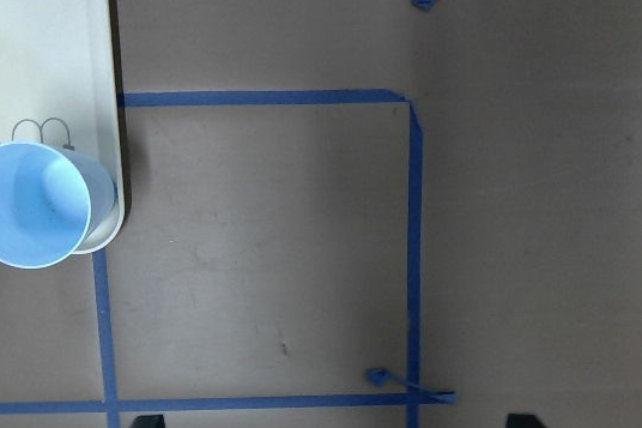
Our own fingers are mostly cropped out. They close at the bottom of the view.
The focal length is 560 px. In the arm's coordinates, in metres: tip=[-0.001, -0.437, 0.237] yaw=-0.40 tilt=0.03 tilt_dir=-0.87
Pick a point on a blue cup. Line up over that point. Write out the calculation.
Blue cup: at (35, 198)
Where the gripper would land: (306, 256)
Error right in the picture ≈ -0.194 m
Error up in the picture ≈ 0.050 m
Picture right, in the arm's axes = (cos(yaw), sin(yaw)) = (cos(-0.40), sin(-0.40)) = (0.921, -0.389)
Picture up, in the arm's axes = (-sin(yaw), cos(yaw)) = (0.389, 0.921)
Move = error right × picture right + error up × picture up = -0.194 × (0.921, -0.389) + 0.050 × (0.389, 0.921) = (-0.159, 0.122) m
Target = tip + move = (-0.001, -0.437) + (-0.159, 0.122) = (-0.160, -0.315) m
Distance to move = √((-0.159)² + 0.122²) = 0.200 m
Lined up to begin with (within 0.02 m)? 0.200 ≥ 0.02, so no
